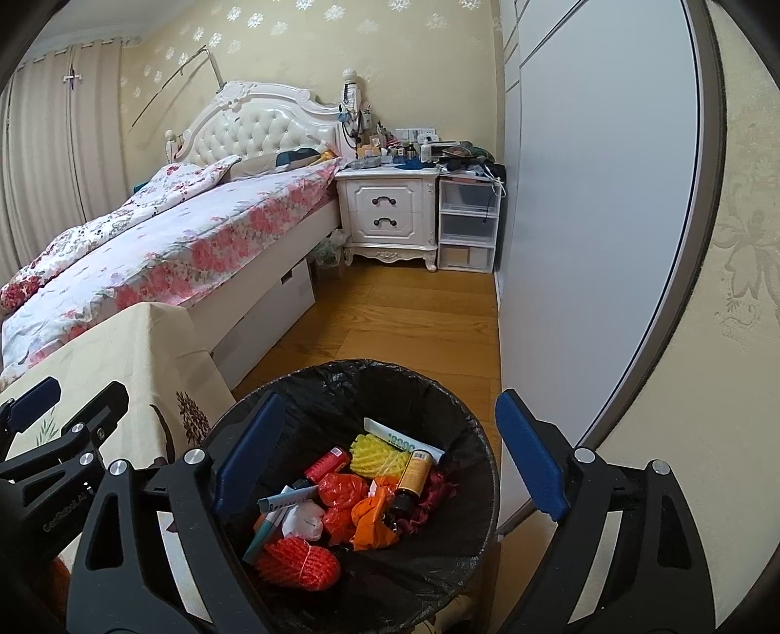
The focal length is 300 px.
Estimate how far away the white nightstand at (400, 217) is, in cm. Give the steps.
Real size ≈ 49.9 cm
Edges: (341, 216), (435, 219)
Apparent size = √((435 - 341)² + (219 - 216)²) = 94 px
Distance from the camera = focal length × real size / apparent size = 300 × 49.9 / 94 = 159.3 cm
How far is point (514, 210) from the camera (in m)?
1.085
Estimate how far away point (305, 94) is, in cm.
148.7
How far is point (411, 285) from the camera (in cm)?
151.7
